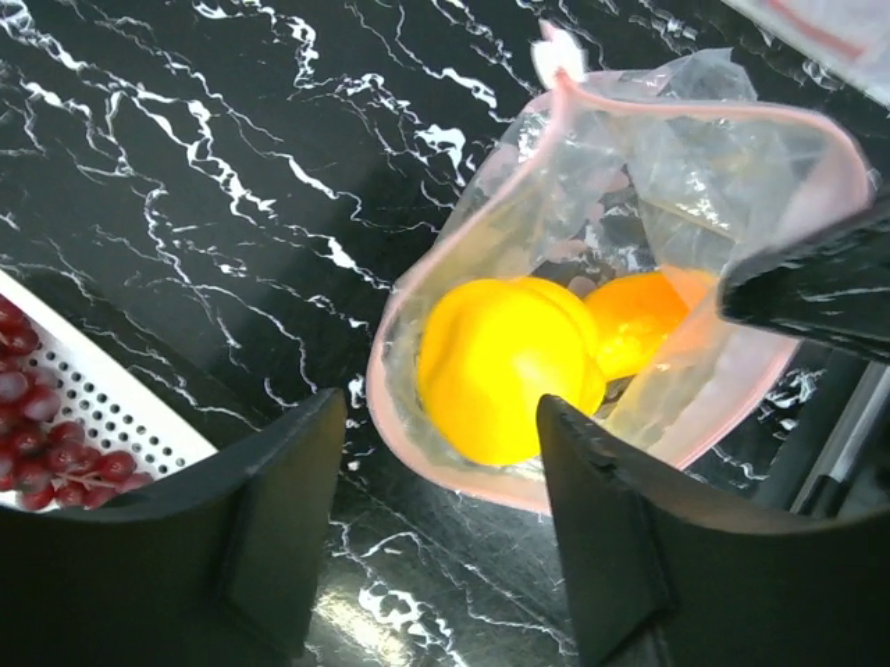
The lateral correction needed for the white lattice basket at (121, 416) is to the left.
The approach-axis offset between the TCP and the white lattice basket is 11.7 cm.
